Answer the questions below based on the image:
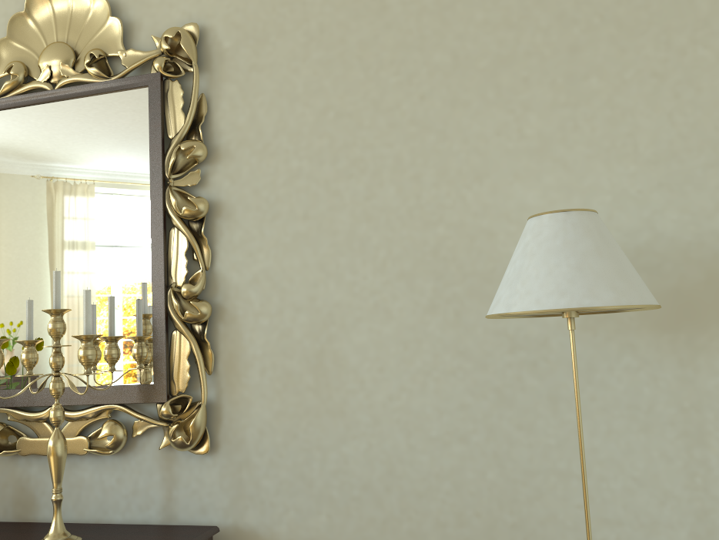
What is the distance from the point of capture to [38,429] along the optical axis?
2.20m

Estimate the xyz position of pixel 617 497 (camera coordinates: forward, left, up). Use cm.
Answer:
(179, -67, -59)

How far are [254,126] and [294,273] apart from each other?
0.49 m

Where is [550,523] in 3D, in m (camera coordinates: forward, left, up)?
(1.83, -0.51, -0.67)

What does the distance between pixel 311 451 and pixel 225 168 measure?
912mm

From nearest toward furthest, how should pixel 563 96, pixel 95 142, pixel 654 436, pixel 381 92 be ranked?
pixel 654 436 → pixel 563 96 → pixel 381 92 → pixel 95 142

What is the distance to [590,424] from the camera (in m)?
1.82

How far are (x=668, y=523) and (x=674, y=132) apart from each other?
1022 millimetres

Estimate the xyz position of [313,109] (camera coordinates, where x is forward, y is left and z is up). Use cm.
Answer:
(210, 14, 49)

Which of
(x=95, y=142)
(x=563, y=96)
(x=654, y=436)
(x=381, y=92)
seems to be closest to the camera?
(x=654, y=436)

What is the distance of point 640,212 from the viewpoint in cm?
184

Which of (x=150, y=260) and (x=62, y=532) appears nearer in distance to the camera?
(x=62, y=532)

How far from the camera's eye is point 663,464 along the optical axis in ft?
5.81

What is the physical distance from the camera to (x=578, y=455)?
1824 millimetres

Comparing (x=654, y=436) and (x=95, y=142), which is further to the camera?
(x=95, y=142)

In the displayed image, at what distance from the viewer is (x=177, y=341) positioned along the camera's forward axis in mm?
2103

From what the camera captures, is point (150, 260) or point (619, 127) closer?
point (619, 127)

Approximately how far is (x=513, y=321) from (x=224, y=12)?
134 centimetres

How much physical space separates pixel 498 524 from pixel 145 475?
42.6 inches

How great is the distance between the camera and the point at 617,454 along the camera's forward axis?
70.9 inches

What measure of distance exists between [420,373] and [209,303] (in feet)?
2.27

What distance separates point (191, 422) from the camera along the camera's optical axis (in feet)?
6.65

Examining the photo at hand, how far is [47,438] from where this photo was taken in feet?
7.14
